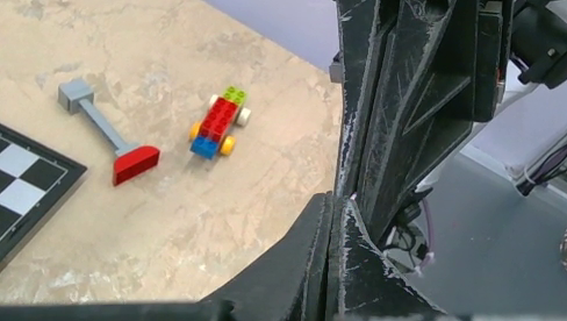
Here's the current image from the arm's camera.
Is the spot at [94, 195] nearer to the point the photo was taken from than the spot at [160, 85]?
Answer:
Yep
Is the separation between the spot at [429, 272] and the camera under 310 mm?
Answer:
Nope
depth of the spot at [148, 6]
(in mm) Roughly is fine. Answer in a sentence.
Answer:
In camera coordinates, the spot at [148, 6] has a depth of 891 mm.
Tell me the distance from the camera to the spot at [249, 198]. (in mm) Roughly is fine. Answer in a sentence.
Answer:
From where the picture was taken, the spot at [249, 198] is about 723 mm away.
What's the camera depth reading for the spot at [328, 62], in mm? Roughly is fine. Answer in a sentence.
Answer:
From the lens, the spot at [328, 62] is about 935 mm away.
